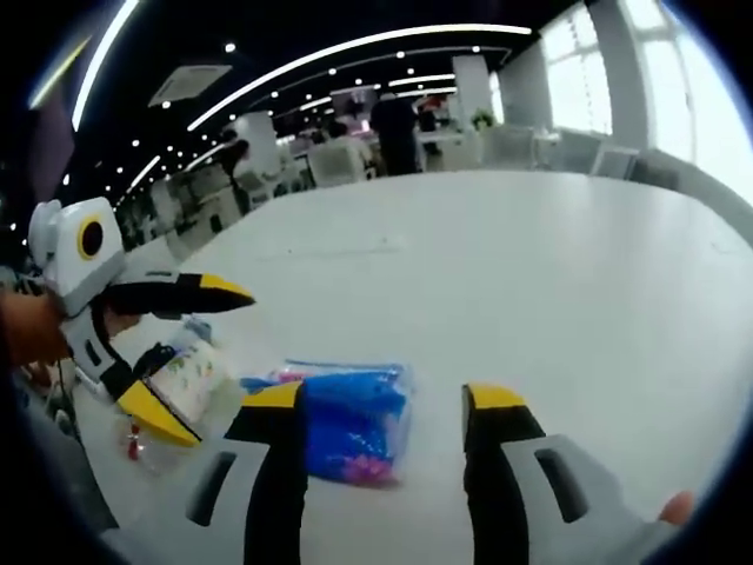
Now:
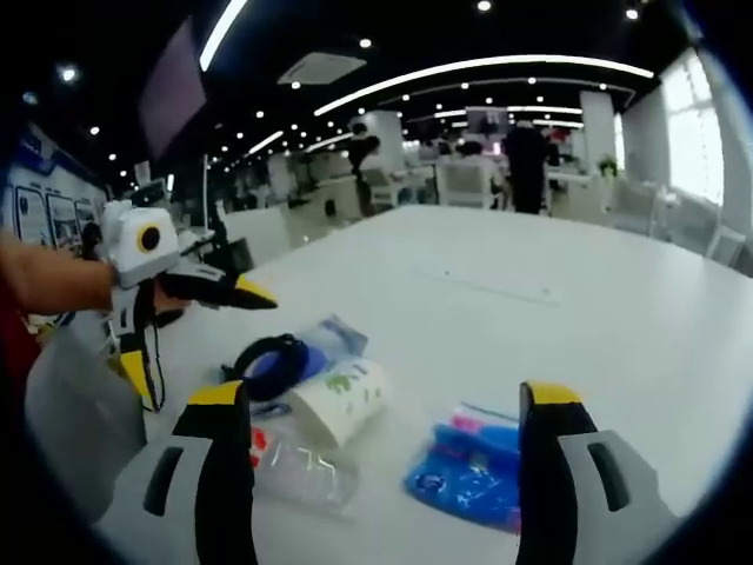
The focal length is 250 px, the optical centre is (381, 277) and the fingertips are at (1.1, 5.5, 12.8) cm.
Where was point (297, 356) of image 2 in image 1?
[165, 358]
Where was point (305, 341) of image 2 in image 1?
[173, 346]
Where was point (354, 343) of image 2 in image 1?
[204, 333]
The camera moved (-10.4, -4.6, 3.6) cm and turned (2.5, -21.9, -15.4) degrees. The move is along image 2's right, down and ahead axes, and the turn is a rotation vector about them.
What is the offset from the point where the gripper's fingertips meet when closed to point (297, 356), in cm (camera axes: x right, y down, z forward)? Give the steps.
Same point in image 1: (165, 358)
Lens distortion: noticeable, but triangulation still works here
Without the rotation = (165, 358) rotated by (-2.5, 21.9, 15.4) degrees = (282, 314)
Disparity in y = 314 - 356 = -42 px
Pixels from centre = 314 - 277 = 37 px
Depth = (focal length * move down - pixels from centre * move ahead) / disparity = (250 * (-4.6) - 37 * 3.6) / (-42) = (-1150 - 133.2) / (-42) = -1283.2 / (-42) = 30.6 cm
Right of the camera ~ -11.2 cm
Down from the camera ~ 10.3 cm
From the fingertips = (right, down, depth) - fingertips = (-11.2, 10.3, 30.6) - (1.1, 5.5, 12.8) = (-12.3, 4.8, 17.8) cm
If I closed now, would that point be between the fingertips? no
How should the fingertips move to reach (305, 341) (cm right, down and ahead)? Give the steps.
Same point in image 1: (173, 346)
Lens distortion: too large to triangulate
Depth ~ 34.2 cm
Right of the camera ~ -11.1 cm
Down from the camera ~ 9.3 cm
From the fingertips = (right, down, depth) - fingertips = (-11.1, 9.3, 34.2) - (1.1, 5.5, 12.8) = (-12.2, 3.8, 21.4) cm
If I closed now, would that point be between the fingertips? no
